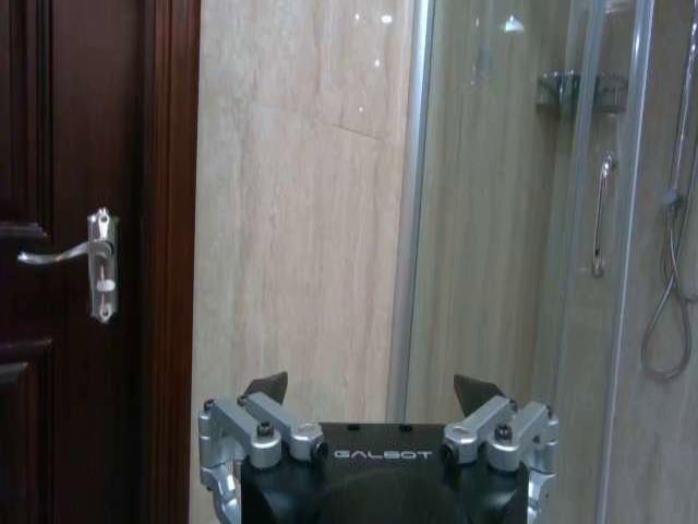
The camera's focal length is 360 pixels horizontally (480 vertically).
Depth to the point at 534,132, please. 647 mm
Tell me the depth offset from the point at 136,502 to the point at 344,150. 164 mm
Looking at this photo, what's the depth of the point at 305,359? 715 mm
